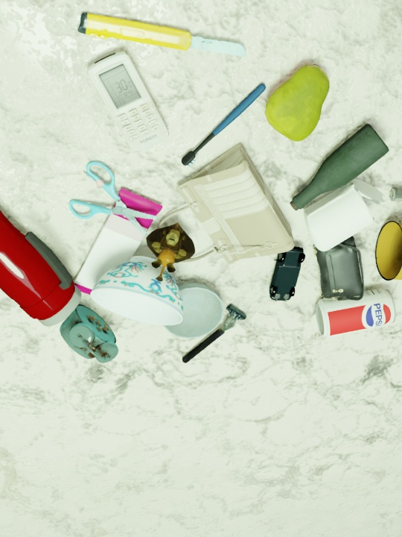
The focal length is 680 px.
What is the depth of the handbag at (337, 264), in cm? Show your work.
Opposite edges: (350, 237), (350, 299)
Real size ≈ 10.6 cm
Size in the image = 299 − 237 = 62 px
Distance from the camera = focal length × real size / size in the image = 680 × 10.6 / 62 = 116.3 cm
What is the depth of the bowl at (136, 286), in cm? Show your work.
Opposite edges: (89, 294), (180, 294)
Real size ≈ 14.0 cm
Size in the image = 180 − 89 = 91 px
Distance from the camera = focal length × real size / size in the image = 680 × 14.0 / 91 = 104.6 cm
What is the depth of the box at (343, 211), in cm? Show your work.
Opposite edges: (308, 233), (380, 192)
Real size ≈ 13.3 cm
Size in the image = √((380 − 308)² + (233 − 192)²) = 83 px
Distance from the camera = focal length × real size / size in the image = 680 × 13.3 / 83 = 109.0 cm
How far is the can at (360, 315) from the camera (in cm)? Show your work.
Opposite edges: (316, 320), (394, 303)
Real size ≈ 14.3 cm
Size in the image = √((394 − 316)² + (320 − 303)²) = 80 px
Distance from the camera = focal length × real size / size in the image = 680 × 14.3 / 80 = 121.5 cm
